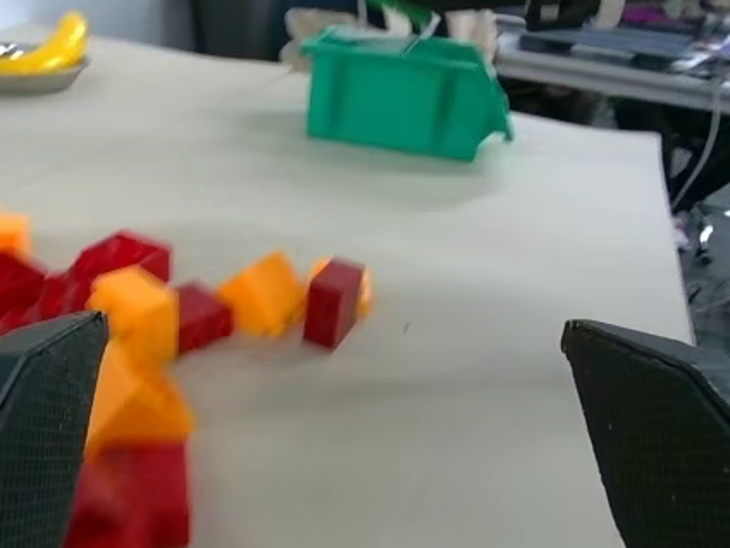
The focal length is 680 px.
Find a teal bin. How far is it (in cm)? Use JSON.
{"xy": [424, 97], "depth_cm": 55.4}
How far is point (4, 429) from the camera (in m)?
0.066
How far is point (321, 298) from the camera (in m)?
0.296
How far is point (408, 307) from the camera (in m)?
0.344
